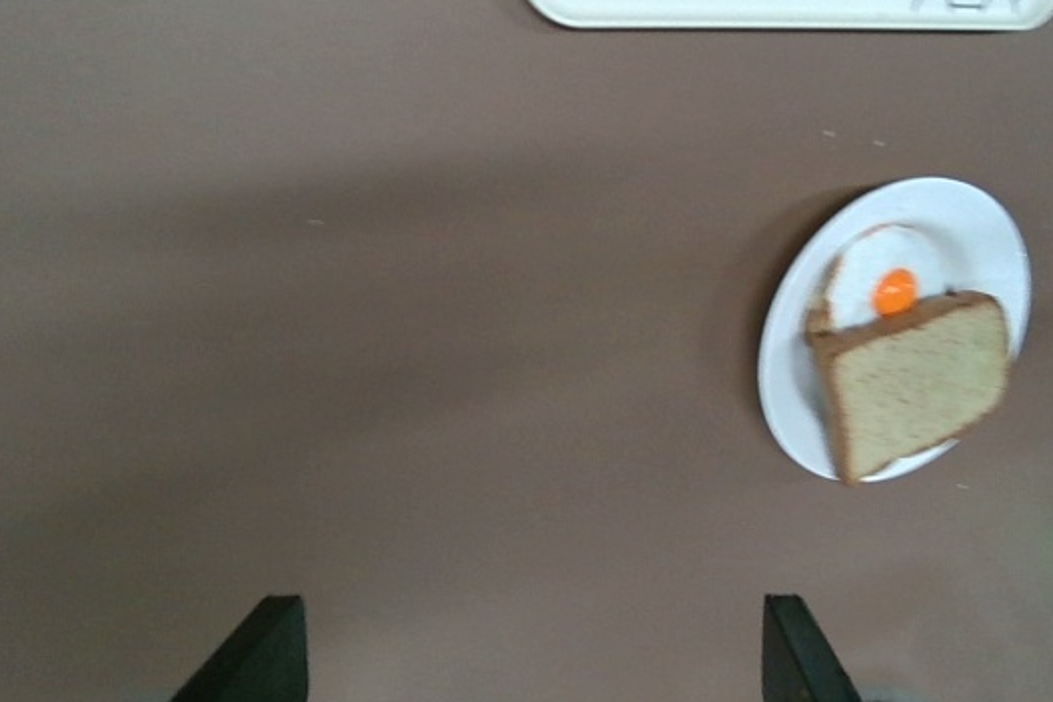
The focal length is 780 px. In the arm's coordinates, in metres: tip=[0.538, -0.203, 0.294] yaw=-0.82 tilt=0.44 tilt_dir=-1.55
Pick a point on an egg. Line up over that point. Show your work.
Egg: at (888, 269)
Going straight down, the gripper lands at: (383, 248)
Error right in the image ≈ 0.317 m
Error up in the image ≈ -0.043 m
Image right, in the arm's axes = (cos(yaw), sin(yaw)) = (cos(-0.82), sin(-0.82)) = (0.682, -0.731)
Image up, in the arm's axes = (-sin(yaw), cos(yaw)) = (0.731, 0.682)
Move = error right * image right + error up * image up = 0.317 * (0.682, -0.731) + (-0.043) * (0.731, 0.682) = (0.185, -0.261) m
New position = tip + move = (0.538, -0.203) + (0.185, -0.261) = (0.723, -0.464) m
Length of the move = sqrt(0.185^2 + (-0.261)^2) = 0.320 m
Already lined up (within 0.02 m)? 0.320 >= 0.02, so no
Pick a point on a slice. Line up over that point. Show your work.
Slice: at (914, 375)
Going straight down, the gripper lands at: (383, 248)
Error right in the image ≈ 0.326 m
Error up in the image ≈ -0.110 m
Image right, in the arm's axes = (cos(yaw), sin(yaw)) = (cos(-0.82), sin(-0.82)) = (0.682, -0.731)
Image up, in the arm's axes = (-sin(yaw), cos(yaw)) = (0.731, 0.682)
Move = error right * image right + error up * image up = 0.326 * (0.682, -0.731) + (-0.110) * (0.731, 0.682) = (0.142, -0.313) m
New position = tip + move = (0.538, -0.203) + (0.142, -0.313) = (0.680, -0.516) m
Length of the move = sqrt(0.142^2 + (-0.313)^2) = 0.344 m
Already lined up (within 0.02 m)? 0.344 >= 0.02, so no
